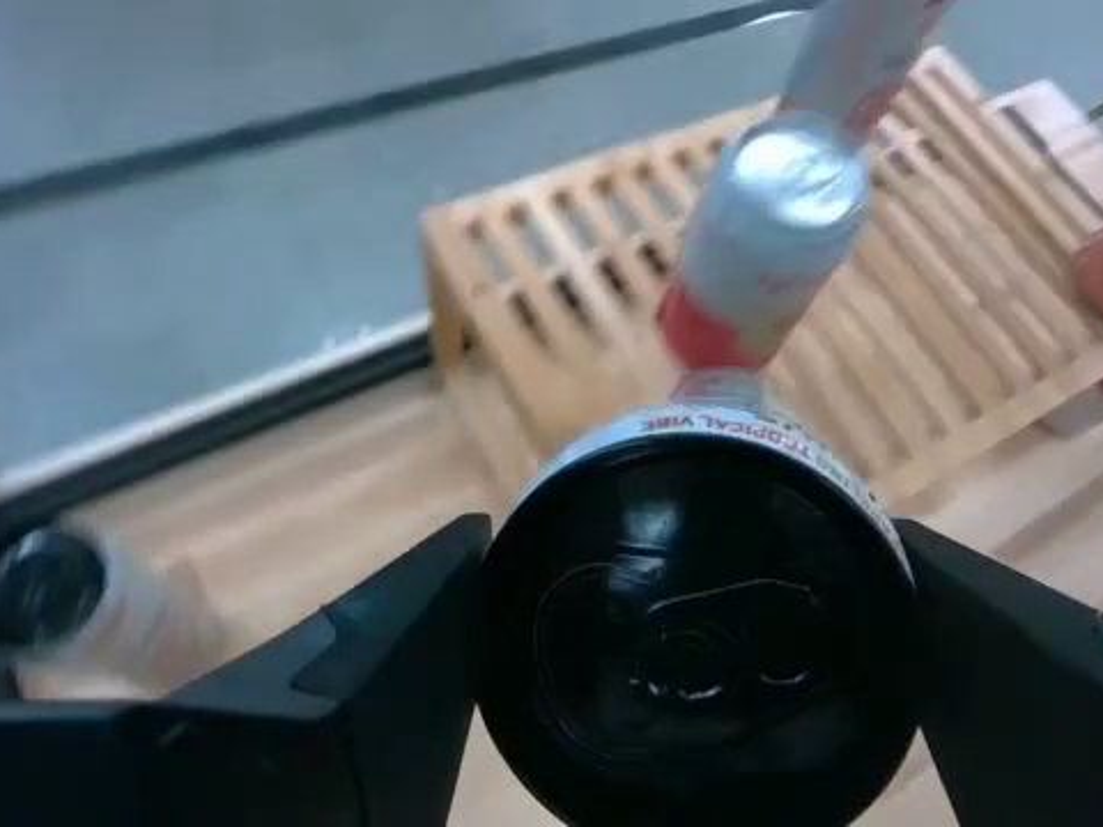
Report the longest visible dimension of the canned beverage at [777, 217].
[A] 0.355 m
[B] 0.205 m
[C] 0.118 m
Answer: C
Let me know whether the canned beverage at [777, 217] exceeds 0.1 m in width.
[A] No
[B] Yes
Answer: A
What's the range from the camera to the canned beverage at [777, 217]?
[A] 0.523 m
[B] 0.075 m
[C] 0.143 m
[D] 0.273 m
Answer: D
